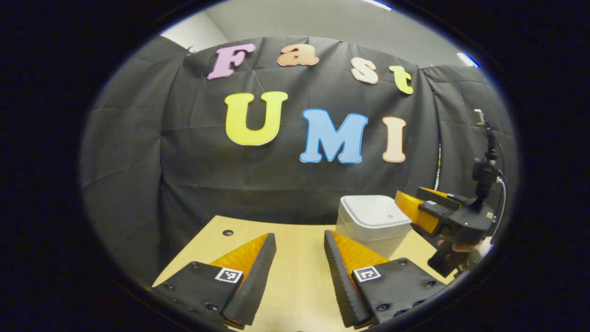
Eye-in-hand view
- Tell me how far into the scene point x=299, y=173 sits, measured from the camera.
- 810 mm
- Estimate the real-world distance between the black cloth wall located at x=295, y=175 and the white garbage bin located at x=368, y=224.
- 543 mm
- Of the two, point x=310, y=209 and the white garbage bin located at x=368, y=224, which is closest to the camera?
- the white garbage bin located at x=368, y=224
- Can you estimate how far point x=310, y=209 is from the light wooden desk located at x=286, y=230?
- 206 mm
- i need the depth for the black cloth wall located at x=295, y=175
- 810 mm
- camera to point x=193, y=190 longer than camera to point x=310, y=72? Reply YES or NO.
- YES
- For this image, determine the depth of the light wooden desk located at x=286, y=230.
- 760 mm
